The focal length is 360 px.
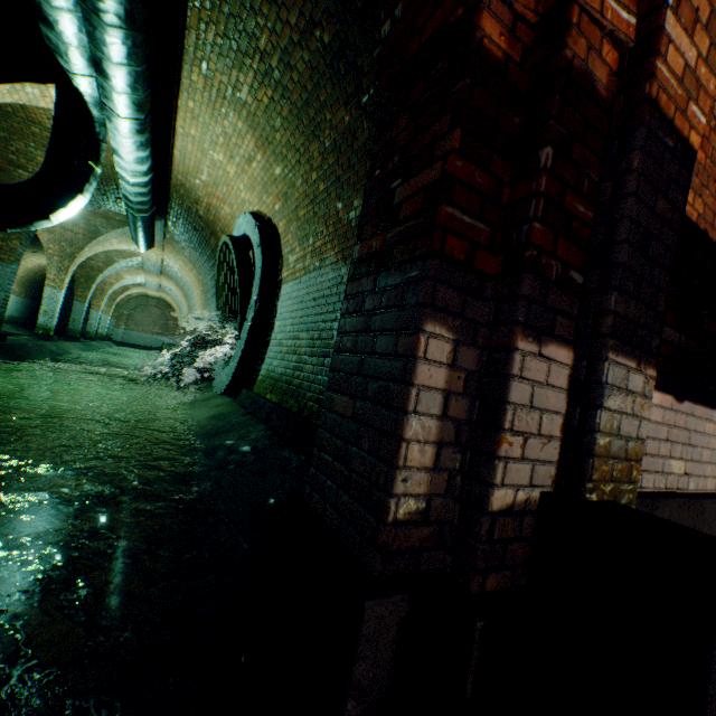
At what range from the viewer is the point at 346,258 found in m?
3.52

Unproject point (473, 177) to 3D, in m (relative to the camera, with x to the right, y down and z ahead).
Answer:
(0.43, -0.66, 1.32)

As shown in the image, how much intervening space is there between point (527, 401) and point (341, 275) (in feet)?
8.48

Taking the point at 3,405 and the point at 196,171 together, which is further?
the point at 196,171

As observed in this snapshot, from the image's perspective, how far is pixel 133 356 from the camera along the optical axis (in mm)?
22109

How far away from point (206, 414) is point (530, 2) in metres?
5.41

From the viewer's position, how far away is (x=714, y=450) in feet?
8.02

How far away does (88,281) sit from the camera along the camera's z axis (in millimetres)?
16750

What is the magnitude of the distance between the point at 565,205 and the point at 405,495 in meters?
1.21

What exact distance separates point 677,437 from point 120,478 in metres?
4.07

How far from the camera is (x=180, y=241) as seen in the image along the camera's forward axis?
40.1ft

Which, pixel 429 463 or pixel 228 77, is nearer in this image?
pixel 429 463

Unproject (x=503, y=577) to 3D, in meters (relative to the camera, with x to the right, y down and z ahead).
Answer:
(0.51, 0.77, 1.25)

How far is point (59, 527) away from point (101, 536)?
0.26 m

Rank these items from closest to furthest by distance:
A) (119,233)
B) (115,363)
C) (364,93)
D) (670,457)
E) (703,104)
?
(703,104), (670,457), (364,93), (119,233), (115,363)

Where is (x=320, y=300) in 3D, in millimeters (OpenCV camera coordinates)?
(-410, -630, 3916)

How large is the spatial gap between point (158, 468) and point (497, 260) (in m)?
3.10

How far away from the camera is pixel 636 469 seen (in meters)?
1.52

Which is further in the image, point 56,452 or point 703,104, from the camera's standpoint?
point 56,452

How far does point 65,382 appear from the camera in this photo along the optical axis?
7.48 metres

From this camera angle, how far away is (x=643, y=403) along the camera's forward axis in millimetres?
1523

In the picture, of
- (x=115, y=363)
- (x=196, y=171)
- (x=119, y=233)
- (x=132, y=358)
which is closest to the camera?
(x=196, y=171)

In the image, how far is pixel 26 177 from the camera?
7.76 m
